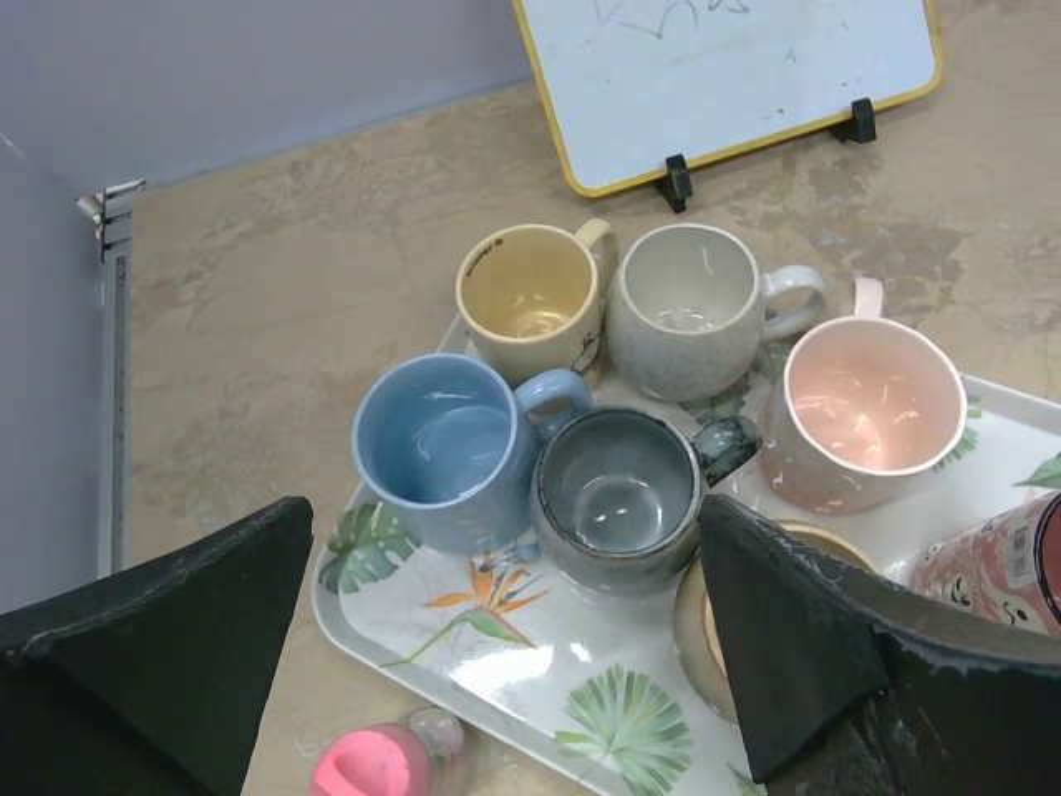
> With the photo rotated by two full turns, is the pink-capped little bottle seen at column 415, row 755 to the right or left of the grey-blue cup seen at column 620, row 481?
Left.
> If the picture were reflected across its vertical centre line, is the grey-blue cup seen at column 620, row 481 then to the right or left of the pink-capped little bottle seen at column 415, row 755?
Left.
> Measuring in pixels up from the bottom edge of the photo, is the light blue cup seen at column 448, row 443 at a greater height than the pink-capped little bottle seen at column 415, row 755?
Yes.
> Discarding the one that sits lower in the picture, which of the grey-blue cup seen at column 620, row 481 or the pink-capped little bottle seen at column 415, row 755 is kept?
The grey-blue cup.
